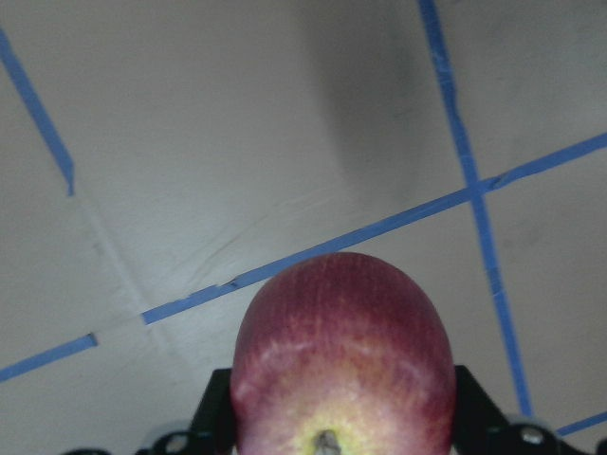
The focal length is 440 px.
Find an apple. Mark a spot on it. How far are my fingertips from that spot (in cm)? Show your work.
Where the fingertips would meet: pixel (337, 386), depth ~ 16.0 cm
Apple: pixel (344, 370), depth ~ 12.0 cm
Forward = object depth - fingertip depth = 12.0 - 16.0 = -4.0 cm
Right of the fingertips ~ -0.1 cm
Down from the fingertips ~ -1.9 cm
Straight-line distance = sqrt(forward**2 + right**2 + down**2) = sqrt((-4.0)**2 + (-0.1)**2 + (-1.9)**2) = 4.4 cm
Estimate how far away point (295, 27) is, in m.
0.263
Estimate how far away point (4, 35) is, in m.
0.254
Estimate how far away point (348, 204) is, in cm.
30.1
